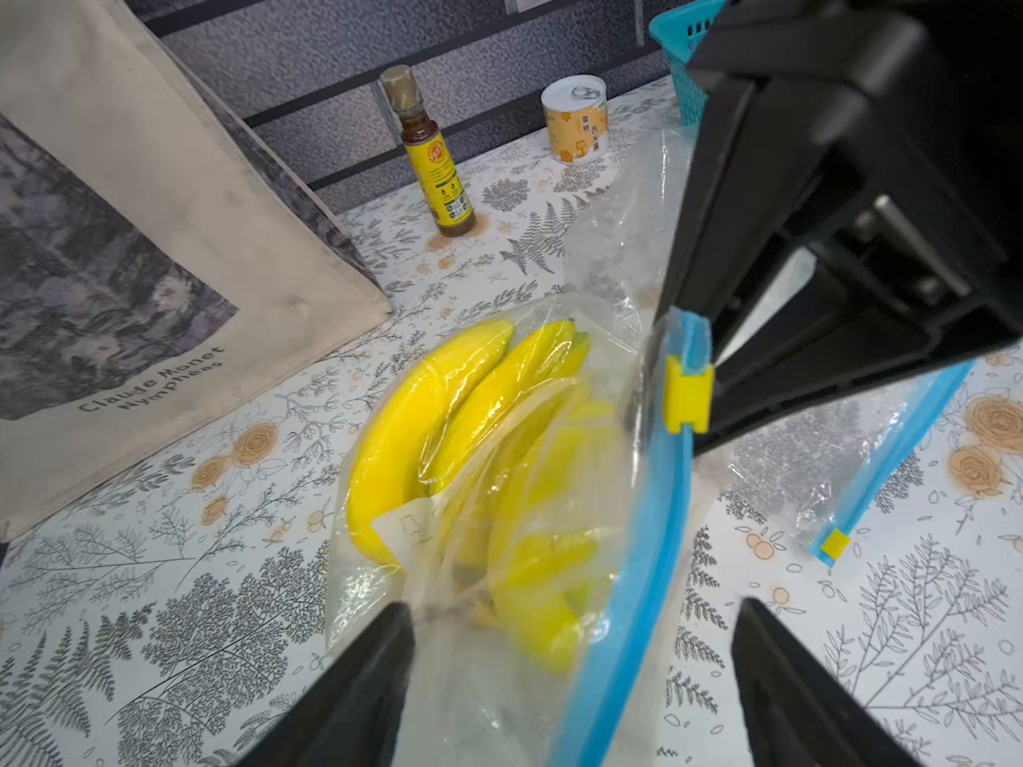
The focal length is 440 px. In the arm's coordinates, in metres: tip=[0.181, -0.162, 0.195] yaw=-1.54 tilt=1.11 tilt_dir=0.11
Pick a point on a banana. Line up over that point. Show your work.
Banana: at (435, 387)
Spot straight below the gripper: (618, 681)
Error right in the image ≈ -0.078 m
Error up in the image ≈ 0.110 m
Image right, in the arm's axes = (cos(yaw), sin(yaw)) = (cos(-1.54), sin(-1.54)) = (0.031, -1.000)
Image up, in the arm's axes = (-sin(yaw), cos(yaw)) = (1.000, 0.031)
Move = error right × image right + error up × image up = -0.078 × (0.031, -1.000) + 0.110 × (1.000, 0.031) = (0.108, 0.081) m
Target = tip + move = (0.181, -0.162) + (0.108, 0.081) = (0.289, -0.081) m
Distance to move = √(0.108² + 0.081²) = 0.135 m
Lined up before moving (within 0.02 m)? 0.135 ≥ 0.02, so no
